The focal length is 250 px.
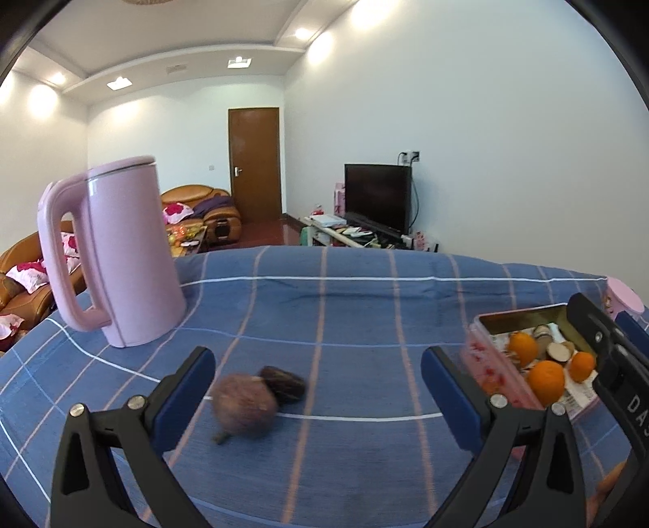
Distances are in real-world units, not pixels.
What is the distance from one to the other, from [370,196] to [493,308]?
5.303ft

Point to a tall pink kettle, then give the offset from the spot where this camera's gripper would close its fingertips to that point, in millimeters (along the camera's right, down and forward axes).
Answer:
(121, 255), offset (-209, -58, 74)

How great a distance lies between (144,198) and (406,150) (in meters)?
1.702

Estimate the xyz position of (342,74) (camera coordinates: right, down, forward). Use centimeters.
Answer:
(25.3, -206.5, 189.6)

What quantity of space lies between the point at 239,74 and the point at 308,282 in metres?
4.635

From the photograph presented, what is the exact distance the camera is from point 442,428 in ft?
0.495

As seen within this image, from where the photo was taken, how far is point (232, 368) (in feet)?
0.711

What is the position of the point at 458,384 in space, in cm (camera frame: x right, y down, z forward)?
(5.1, 3.8, 7.2)

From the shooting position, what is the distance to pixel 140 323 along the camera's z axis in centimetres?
23.7

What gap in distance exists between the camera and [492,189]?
980mm

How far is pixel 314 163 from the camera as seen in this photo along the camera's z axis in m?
2.927

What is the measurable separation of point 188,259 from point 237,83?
4.437 m

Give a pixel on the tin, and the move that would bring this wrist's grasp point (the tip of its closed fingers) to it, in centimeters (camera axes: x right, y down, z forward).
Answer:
(482, 365), offset (15.4, 4.7, 5.3)

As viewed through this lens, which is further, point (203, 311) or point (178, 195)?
point (178, 195)

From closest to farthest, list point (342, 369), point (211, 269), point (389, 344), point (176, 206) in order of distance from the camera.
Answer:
point (342, 369) < point (389, 344) < point (211, 269) < point (176, 206)

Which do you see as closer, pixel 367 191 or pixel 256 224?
pixel 367 191

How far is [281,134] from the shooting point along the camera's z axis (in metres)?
3.802

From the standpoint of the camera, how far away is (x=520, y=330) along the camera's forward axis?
0.230m

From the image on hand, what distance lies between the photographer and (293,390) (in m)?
0.174
